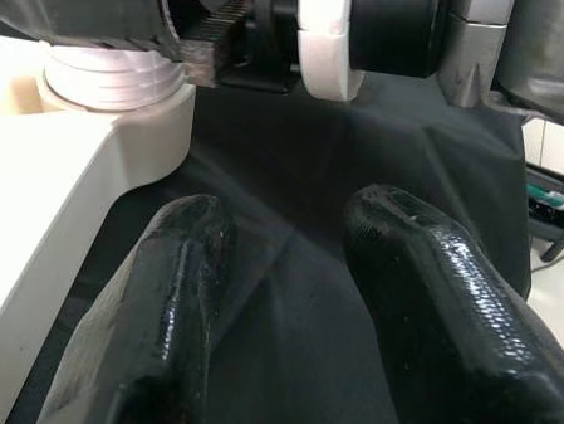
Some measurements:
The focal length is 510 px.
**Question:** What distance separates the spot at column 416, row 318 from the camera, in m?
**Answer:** I'd estimate 0.070 m.

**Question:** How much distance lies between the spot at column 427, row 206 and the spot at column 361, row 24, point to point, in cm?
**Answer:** Around 4.0 cm.

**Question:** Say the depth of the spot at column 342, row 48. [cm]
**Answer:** Maybe 10.2 cm.

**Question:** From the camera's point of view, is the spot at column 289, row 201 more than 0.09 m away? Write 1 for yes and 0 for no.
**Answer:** 1

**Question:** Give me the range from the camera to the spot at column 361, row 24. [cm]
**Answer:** Roughly 10.0 cm from the viewpoint.

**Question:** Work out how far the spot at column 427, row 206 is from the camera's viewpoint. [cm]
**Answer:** 8.3 cm from the camera.

